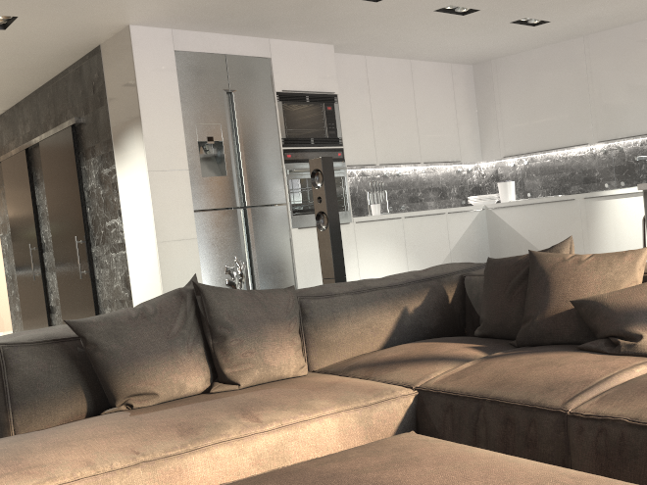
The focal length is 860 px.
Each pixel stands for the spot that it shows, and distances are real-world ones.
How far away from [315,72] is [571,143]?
8.84 feet

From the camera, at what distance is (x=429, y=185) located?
909cm

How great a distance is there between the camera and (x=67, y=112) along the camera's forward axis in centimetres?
772

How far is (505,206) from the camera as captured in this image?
337 inches

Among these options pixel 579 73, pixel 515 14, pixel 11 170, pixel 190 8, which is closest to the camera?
pixel 190 8

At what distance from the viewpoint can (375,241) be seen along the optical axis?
7.72 m

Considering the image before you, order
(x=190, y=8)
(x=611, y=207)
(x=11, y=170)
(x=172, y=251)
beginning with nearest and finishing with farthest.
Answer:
(x=190, y=8), (x=172, y=251), (x=611, y=207), (x=11, y=170)

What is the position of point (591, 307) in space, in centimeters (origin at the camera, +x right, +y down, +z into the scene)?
(88, 21, 275)

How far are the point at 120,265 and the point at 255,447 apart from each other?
478 cm

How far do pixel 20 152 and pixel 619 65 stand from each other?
5903mm

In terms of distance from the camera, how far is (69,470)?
2250 mm

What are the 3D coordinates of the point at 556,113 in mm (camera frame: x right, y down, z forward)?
(2311, -1290, 8398)

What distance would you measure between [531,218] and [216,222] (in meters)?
3.29

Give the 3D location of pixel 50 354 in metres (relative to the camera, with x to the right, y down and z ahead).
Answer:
(-0.88, 0.36, 2.92)

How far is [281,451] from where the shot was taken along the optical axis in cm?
249

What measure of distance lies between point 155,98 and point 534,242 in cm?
392

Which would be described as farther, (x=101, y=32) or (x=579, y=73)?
(x=579, y=73)

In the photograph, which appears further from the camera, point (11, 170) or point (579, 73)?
point (11, 170)

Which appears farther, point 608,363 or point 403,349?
point 403,349

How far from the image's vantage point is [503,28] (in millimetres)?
7457

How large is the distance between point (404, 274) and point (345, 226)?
3742 millimetres

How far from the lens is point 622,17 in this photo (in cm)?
738

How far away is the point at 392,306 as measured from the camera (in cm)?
356
